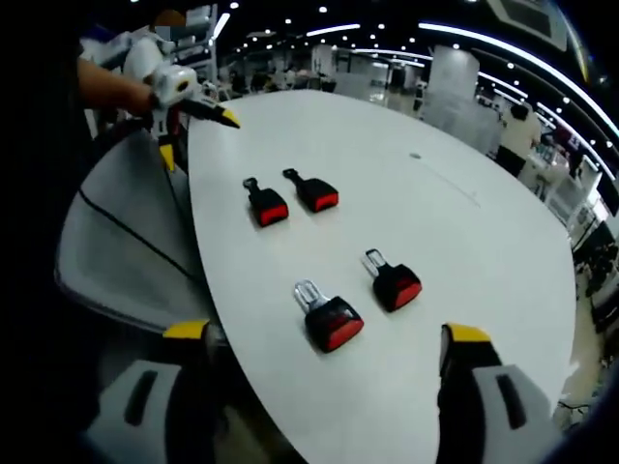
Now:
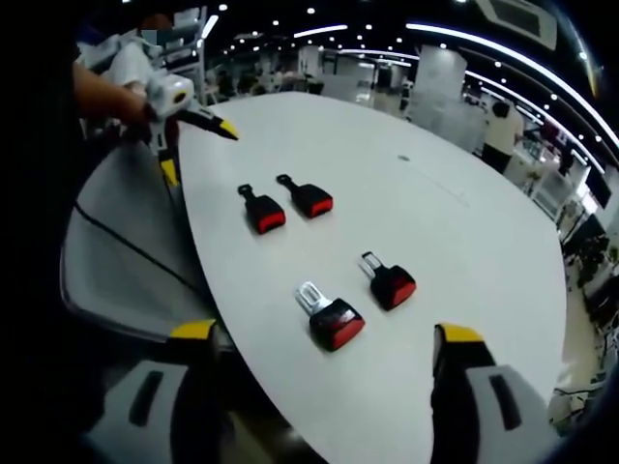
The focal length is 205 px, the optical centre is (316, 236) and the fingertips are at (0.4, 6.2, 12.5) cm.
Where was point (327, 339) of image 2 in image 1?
[322, 340]
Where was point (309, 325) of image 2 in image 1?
[305, 324]
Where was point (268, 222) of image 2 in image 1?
[270, 215]
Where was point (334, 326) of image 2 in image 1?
[330, 326]
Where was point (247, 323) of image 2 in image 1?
[241, 318]
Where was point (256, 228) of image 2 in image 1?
[258, 221]
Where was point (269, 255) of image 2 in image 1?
[270, 249]
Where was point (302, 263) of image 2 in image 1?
[304, 258]
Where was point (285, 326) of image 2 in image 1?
[281, 324]
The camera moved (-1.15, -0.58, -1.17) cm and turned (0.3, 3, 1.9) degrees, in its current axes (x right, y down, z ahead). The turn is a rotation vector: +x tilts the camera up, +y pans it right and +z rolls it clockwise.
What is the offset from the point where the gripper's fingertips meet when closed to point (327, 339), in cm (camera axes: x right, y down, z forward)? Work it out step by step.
Match in image 1: (322, 340)
Lens distortion: small
Without the rotation = (322, 340) rotated by (-0.3, -3, -1.9) degrees = (315, 341)
Parallax in x = 315 - 327 = -12 px
Pixels from centre = 315 - 316 = -1 px
Depth = (focal length · move right - pixels from centre · move ahead) / parallax = (205 · (-1.15) - (-1) · (-1.17)) / (-12) = (-235.75 - 1.17) / (-12) = -236.92 / (-12) = 19.7 cm
Right of the camera ≈ 1.1 cm
Down from the camera ≈ 10.8 cm
From the fingertips = (right, down, depth) - fingertips = (1.1, 10.8, 19.7) - (0.4, 6.2, 12.5) = (0.7, 4.6, 7.2) cm
Between the fingers? no
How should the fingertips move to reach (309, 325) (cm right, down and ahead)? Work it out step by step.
Match in image 1: (305, 324)
Lens distortion: too large to triangulate
Depth ≈ 21.5 cm
Right of the camera ≈ -0.7 cm
Down from the camera ≈ 9.9 cm
From the fingertips = (right, down, depth) - fingertips = (-0.7, 9.9, 21.5) - (0.4, 6.2, 12.5) = (-1.1, 3.7, 9.0) cm
Between the fingers? no
